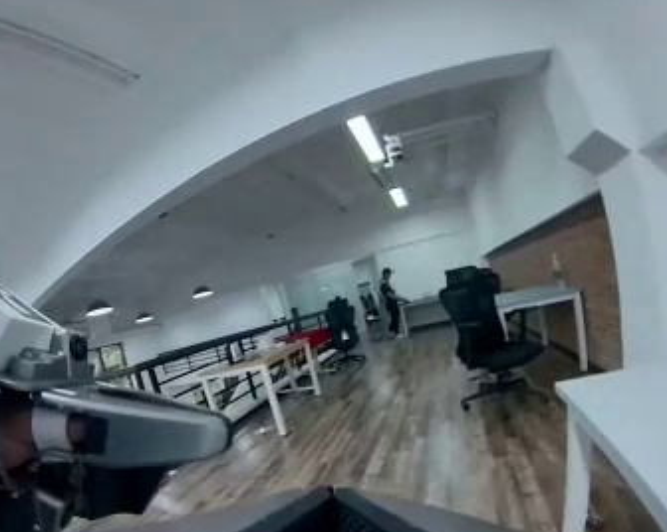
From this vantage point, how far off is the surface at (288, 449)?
211cm

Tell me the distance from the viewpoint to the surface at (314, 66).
174cm

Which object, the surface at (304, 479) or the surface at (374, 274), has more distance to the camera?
the surface at (374, 274)

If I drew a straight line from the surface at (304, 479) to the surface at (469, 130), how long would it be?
414cm

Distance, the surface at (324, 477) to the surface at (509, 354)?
157cm

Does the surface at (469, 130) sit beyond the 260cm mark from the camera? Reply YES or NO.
YES

